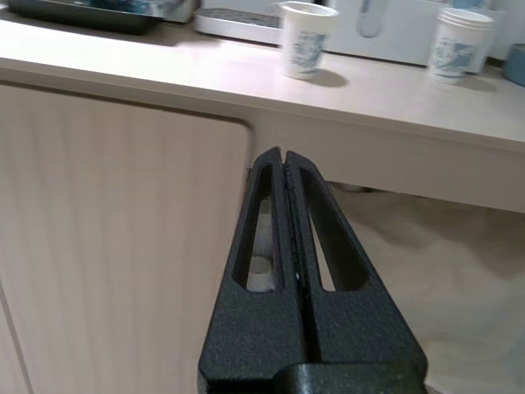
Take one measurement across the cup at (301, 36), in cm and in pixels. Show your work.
Real size: about 10.5 cm
Edge pixels: (293, 77), (309, 3)
Size in the image = sqrt((309 - 293)^2 + (77 - 3)^2) = 76 px
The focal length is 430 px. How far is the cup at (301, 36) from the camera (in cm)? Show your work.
Distance = focal length * real size / size in the image = 430 * 10.5 / 76 = 59.4 cm
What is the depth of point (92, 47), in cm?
59.6
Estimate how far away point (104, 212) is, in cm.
64.0
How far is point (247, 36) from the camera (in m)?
0.708
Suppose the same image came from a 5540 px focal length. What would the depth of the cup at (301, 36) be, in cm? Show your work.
Distance = focal length * real size / size in the image = 5540 * 10.5 / 76 = 765.4 cm
